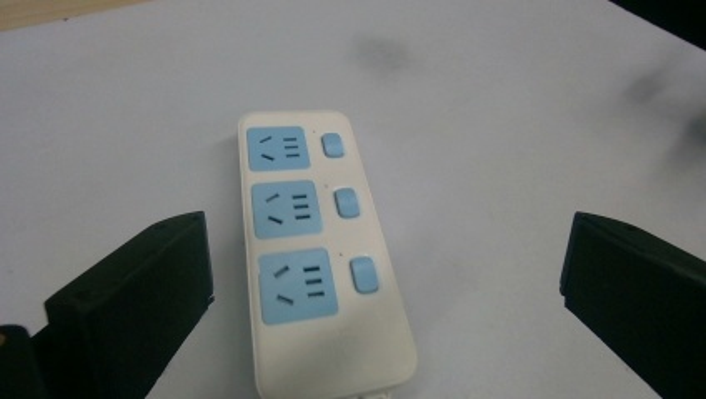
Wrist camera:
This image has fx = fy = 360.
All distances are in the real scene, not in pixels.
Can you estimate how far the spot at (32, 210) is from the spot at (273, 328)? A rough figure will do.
16cm.
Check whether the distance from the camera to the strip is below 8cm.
No.
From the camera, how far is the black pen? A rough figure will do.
Not in this picture.
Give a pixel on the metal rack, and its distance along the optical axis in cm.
Not in view.
